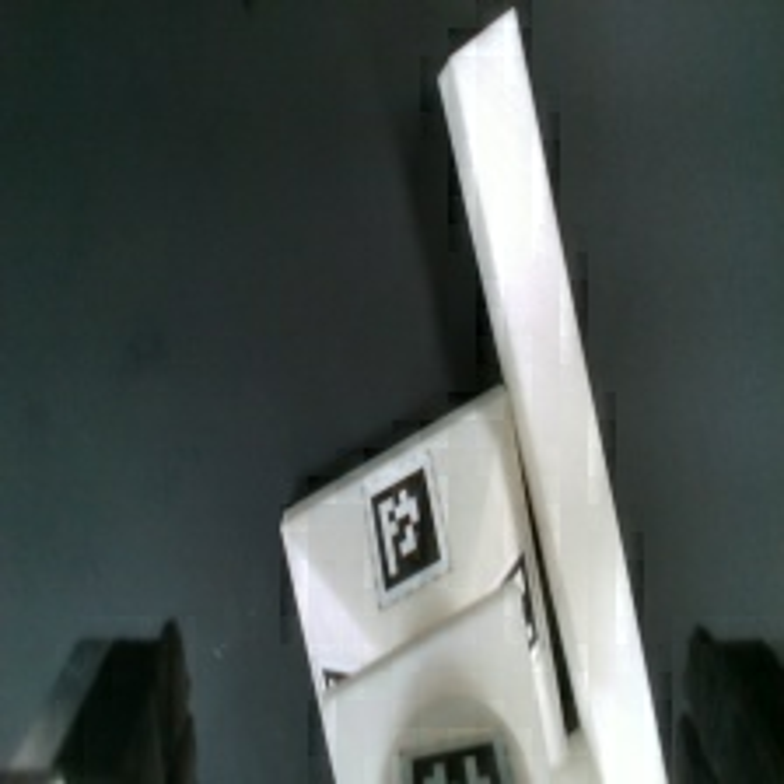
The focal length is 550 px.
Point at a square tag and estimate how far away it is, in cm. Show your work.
Pixel: (404, 516)
Edge pixels: (368, 535), (441, 524)
Apparent span = √((441 − 368)² + (535 − 524)²) = 74 px
True span ≈ 2.5 cm
Distance = focal length × true span ÷ apparent span = 550 × 2.5 ÷ 74 = 18.6 cm
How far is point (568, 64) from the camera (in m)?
0.191
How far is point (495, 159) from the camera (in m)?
0.161
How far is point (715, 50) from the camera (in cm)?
19.2
